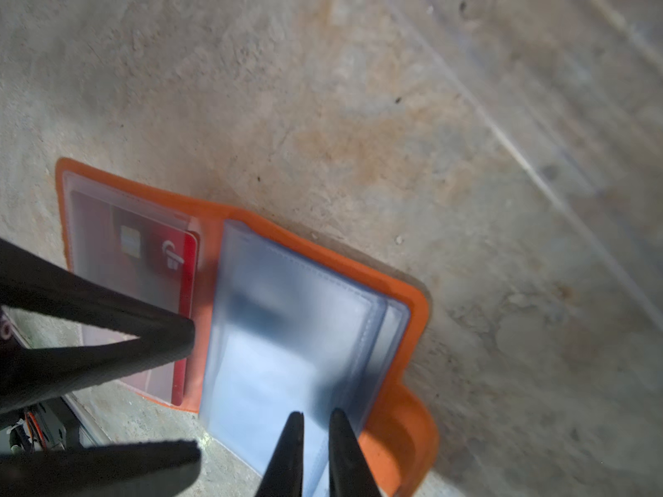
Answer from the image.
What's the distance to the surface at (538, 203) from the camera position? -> Approximately 6.9 cm.
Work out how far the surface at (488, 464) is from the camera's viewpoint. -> Approximately 8.3 cm.
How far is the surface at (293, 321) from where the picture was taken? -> Approximately 9.3 cm.
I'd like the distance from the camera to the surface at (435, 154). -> Approximately 7.7 cm.
